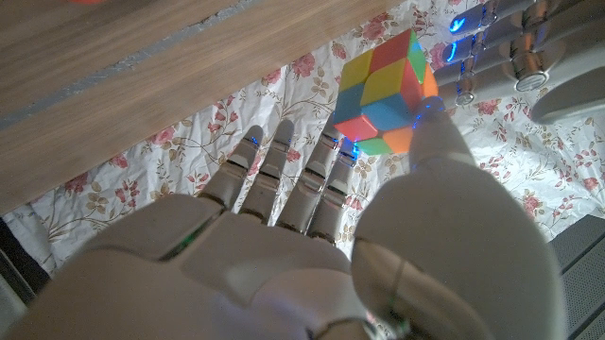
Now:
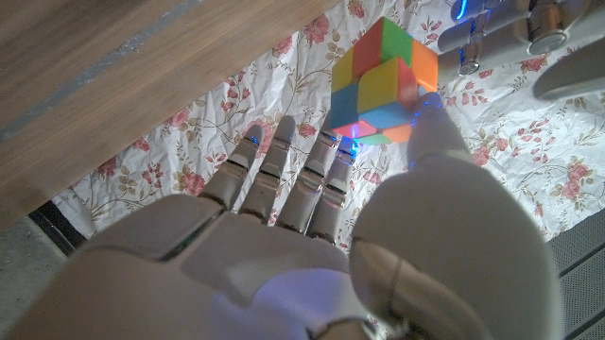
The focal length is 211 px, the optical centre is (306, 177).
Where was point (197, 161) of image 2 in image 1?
[177, 181]
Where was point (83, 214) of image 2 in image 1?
[39, 235]
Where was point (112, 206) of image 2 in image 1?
[76, 226]
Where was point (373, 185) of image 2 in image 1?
[354, 210]
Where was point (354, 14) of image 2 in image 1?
[337, 55]
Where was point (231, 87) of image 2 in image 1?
[219, 110]
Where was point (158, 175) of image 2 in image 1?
[133, 193]
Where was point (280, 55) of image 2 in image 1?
[269, 84]
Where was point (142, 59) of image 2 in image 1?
[136, 76]
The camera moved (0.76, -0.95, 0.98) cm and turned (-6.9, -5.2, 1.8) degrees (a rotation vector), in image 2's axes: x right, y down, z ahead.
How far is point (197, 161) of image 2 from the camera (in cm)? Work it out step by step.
Match in image 1: (177, 181)
Lens distortion: small
Corrected for the turn = (177, 181) rotated by (6.9, 5.2, -1.8) degrees = (201, 160)
Shift in x = 201 - 197 = 4 px, too small to triangulate
Depth by eye ≈ 50.9 cm
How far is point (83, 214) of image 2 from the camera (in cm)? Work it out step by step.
Match in image 1: (39, 235)
Lens distortion: small
Corrected for the turn = (39, 235) rotated by (6.9, 5.2, -1.8) degrees = (91, 211)
Shift in x = 91 - 83 = 8 px, too small to triangulate
Depth by eye ≈ 51.1 cm
